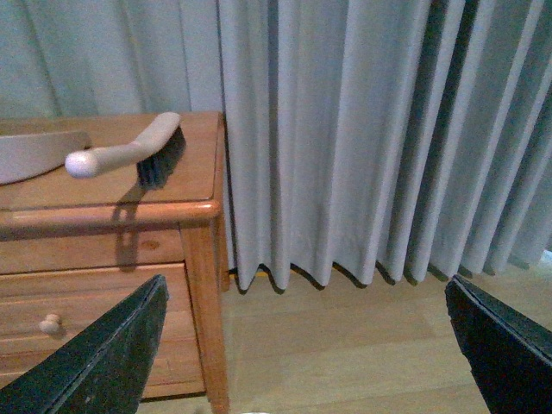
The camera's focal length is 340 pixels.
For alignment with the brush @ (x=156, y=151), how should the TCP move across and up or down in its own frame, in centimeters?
15.3 cm to the left; 7.5 cm down.
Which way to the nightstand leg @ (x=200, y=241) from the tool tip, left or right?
Left.
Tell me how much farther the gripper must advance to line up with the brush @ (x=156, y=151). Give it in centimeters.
31.8 cm.
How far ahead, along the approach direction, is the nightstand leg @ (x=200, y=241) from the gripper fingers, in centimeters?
28.4 cm.
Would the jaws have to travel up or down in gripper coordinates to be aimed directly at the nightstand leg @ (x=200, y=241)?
Down.
